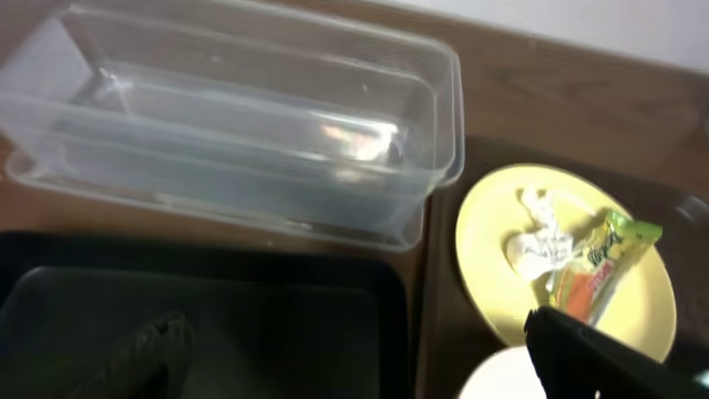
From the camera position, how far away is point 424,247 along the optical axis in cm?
30.0

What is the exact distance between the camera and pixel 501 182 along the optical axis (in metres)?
0.328

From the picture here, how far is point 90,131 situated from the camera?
21.2 cm

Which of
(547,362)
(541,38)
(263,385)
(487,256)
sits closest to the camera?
(547,362)

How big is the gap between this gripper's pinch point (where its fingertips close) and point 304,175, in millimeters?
148

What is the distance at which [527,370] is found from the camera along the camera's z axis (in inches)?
9.00

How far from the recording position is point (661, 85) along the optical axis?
18.90 inches

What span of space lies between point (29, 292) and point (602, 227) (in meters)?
0.444

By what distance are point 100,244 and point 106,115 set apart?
0.288 feet

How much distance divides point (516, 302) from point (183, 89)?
0.356 meters

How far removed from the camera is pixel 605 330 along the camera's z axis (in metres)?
0.285

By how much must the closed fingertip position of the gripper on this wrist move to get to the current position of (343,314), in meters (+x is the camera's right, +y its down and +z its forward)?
(-0.009, 0.050, 0.168)

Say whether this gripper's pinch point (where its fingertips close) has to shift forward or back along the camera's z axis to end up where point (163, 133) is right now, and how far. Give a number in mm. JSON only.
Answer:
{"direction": "forward", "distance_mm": 105}

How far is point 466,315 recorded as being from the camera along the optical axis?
0.278 metres

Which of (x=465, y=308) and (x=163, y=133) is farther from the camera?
(x=465, y=308)

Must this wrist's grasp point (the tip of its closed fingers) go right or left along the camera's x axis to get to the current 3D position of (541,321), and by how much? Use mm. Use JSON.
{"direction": "right", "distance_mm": 47}

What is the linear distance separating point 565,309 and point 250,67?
0.336 m

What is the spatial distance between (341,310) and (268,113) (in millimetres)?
199

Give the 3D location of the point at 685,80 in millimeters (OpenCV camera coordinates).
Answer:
(457, -167, 497)

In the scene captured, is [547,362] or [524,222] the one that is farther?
[524,222]

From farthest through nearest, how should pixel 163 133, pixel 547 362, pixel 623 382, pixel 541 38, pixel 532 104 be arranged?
pixel 541 38
pixel 532 104
pixel 163 133
pixel 547 362
pixel 623 382

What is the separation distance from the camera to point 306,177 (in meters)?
0.232

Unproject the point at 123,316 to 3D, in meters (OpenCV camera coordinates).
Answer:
(-0.156, 0.078, 0.238)

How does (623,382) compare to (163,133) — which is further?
(163,133)

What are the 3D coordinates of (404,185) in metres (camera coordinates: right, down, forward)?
(0.030, -0.009, 0.224)

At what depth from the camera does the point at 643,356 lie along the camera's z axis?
66 mm

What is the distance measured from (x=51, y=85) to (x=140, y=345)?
299 mm
